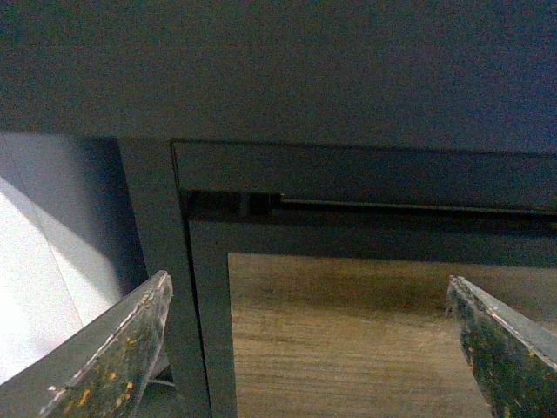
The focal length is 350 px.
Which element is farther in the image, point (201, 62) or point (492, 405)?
point (201, 62)

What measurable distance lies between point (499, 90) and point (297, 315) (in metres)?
0.218

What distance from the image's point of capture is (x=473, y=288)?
92 mm

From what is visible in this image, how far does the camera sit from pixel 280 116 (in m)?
0.169

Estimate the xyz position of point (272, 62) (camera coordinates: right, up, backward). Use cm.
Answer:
(-0.2, 6.8, -15.6)

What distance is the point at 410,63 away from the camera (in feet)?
0.509

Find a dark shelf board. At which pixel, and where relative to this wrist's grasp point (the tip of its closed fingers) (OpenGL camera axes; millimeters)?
(347,70), offset (23, 86, -55)

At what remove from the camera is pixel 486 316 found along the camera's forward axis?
8.3 cm

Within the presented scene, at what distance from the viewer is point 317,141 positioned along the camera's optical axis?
17.5 centimetres

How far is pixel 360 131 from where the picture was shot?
171 millimetres

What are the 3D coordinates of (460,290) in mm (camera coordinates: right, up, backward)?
(50, -21, -95)

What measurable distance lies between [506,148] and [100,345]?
7.59 inches

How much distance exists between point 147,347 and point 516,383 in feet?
0.281

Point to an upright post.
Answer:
(161, 262)

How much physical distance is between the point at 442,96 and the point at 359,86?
39 millimetres

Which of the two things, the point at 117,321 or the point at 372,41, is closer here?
the point at 117,321

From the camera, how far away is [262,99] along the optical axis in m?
0.165

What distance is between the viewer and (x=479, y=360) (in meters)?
0.086
